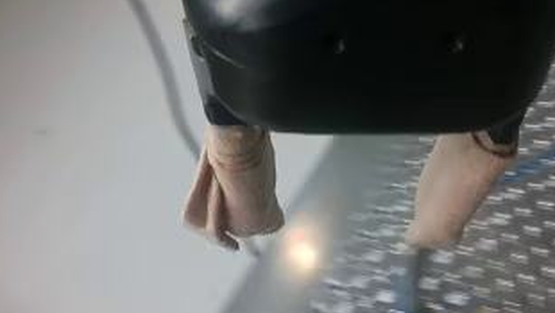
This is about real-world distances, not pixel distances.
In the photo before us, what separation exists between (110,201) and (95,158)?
0.042m

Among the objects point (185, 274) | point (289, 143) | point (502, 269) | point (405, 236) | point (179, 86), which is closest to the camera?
point (502, 269)

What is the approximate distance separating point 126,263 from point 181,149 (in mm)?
95

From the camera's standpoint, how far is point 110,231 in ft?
1.356

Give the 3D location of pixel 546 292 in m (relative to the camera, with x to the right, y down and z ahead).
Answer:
(0.167, 0.084, 0.323)

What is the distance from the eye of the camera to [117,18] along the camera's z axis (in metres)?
0.503

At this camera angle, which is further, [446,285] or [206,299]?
[206,299]

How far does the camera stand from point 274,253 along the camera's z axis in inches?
14.77

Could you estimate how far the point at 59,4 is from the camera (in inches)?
20.83

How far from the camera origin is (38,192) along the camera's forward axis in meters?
0.444

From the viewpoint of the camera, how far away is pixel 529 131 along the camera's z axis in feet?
1.213

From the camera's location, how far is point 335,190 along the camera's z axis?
15.13 inches

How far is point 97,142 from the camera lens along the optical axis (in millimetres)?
452

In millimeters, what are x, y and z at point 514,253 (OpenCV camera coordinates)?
(152, 62, 338)

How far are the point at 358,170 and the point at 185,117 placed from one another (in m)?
0.149

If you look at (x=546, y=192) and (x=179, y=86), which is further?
(x=179, y=86)

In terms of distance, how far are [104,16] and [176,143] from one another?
157 mm

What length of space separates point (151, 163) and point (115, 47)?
123 mm

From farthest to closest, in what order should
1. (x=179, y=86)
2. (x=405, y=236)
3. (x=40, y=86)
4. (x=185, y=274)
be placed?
(x=40, y=86), (x=179, y=86), (x=185, y=274), (x=405, y=236)

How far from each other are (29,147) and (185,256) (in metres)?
0.174

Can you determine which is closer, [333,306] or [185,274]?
[333,306]

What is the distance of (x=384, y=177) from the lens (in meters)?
0.380

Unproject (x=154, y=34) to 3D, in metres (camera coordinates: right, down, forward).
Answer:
(-0.105, -0.104, 0.485)
